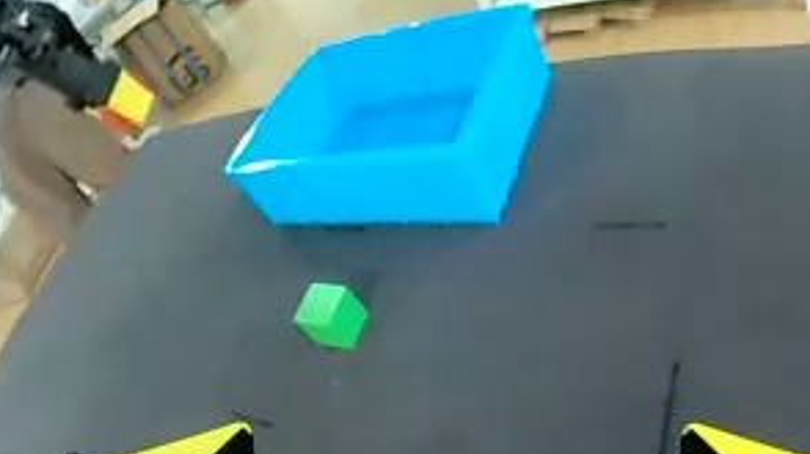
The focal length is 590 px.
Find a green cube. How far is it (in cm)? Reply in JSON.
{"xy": [331, 315], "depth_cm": 34.9}
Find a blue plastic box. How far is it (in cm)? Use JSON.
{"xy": [392, 127], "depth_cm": 50.9}
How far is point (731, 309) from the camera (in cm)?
28.3
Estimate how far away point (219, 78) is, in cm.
292.7
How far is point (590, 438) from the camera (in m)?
0.27
